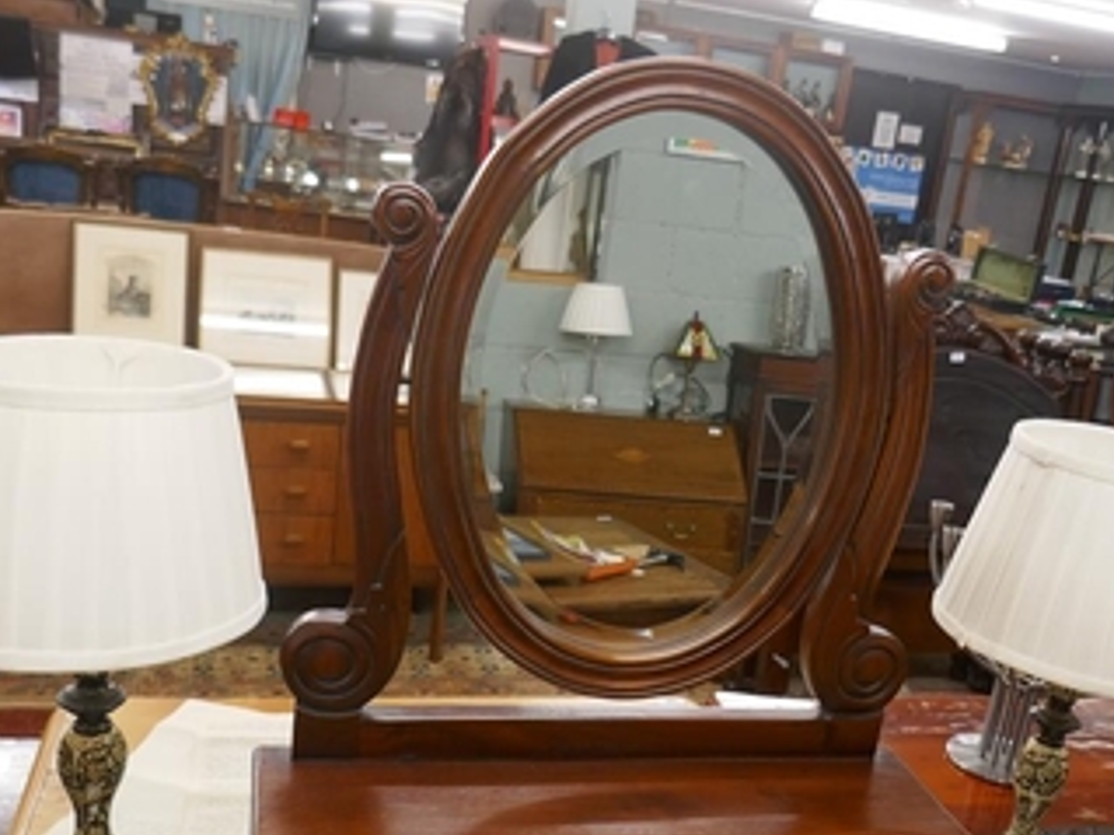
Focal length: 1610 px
Tell which is farther away: the mahogany mirror frame located at (836, 441) or the table lamp located at (75, 574).

The mahogany mirror frame.

distance camera the surface at (626, 344)
Round it.

5 ft.

Estimate how far from the lens the surface at (609, 756) is. Round it.

5 ft.

please estimate depth for the surface at (916, 316)
Round it.

5 ft.

How far from the table lamp located at (75, 574) is the mahogany mirror frame located at (836, 441)? Round it.

2 ft.

How far away does the surface at (550, 365) sit from the point where this was shot? Round it.

5 ft.

